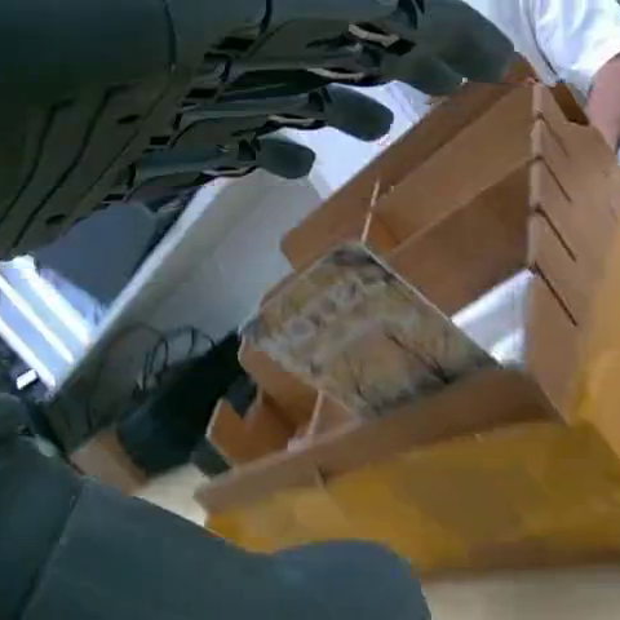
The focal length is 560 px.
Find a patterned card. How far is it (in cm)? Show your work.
Position in the image: (362, 330)
Opposite edges: (285, 276), (419, 395)
Size in pixels = √((419 - 285)² + (395 - 276)²) = 179 px
True size ≈ 4.8 cm
Distance = focal length · true size / size in pixels = 560 · 4.8 / 179 = 15.0 cm
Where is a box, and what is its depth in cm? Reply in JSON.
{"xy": [607, 389], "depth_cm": 13.9}
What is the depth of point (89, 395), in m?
0.885
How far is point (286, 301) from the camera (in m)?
0.139
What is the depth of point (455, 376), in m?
0.142
